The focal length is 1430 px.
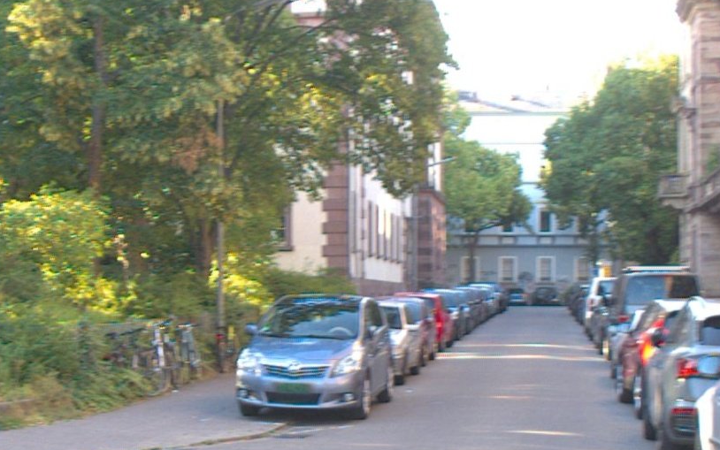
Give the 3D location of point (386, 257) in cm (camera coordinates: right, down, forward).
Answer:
(121, 145, 6625)

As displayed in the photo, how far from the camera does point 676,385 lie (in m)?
13.8

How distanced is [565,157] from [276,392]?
5599 centimetres

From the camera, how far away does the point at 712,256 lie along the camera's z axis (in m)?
55.9

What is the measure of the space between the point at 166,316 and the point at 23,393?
25.3 feet

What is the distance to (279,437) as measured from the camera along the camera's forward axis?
17.9 meters

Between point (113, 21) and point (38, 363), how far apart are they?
8.02 metres

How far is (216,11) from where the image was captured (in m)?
29.8

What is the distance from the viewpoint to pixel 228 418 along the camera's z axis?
64.4 feet

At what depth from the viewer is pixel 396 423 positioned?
19.2 metres

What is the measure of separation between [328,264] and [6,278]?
31.4 m

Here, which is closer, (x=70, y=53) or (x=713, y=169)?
(x=70, y=53)

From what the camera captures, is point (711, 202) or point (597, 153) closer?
point (711, 202)

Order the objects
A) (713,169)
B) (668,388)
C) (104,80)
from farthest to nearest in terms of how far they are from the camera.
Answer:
1. (713,169)
2. (104,80)
3. (668,388)

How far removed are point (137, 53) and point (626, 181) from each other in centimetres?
4721

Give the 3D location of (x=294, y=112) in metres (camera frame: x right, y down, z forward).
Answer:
(-1.48, -2.39, 32.07)

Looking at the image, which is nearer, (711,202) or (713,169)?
(711,202)

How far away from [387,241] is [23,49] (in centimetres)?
4127

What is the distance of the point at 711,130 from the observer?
185 ft

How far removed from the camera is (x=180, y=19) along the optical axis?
2996 centimetres

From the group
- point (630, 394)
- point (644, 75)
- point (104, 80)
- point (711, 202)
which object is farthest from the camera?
point (644, 75)

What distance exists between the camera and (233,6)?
100 feet

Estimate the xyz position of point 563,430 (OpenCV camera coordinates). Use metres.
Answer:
(2.53, 2.44, 17.88)
